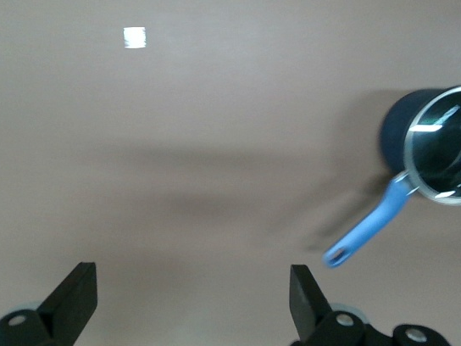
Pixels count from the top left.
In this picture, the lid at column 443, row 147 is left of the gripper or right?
Right
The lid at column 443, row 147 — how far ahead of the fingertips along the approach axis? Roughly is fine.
293 mm
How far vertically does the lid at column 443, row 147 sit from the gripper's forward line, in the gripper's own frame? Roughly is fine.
Up: 35 mm
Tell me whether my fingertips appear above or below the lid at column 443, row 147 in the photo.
Below
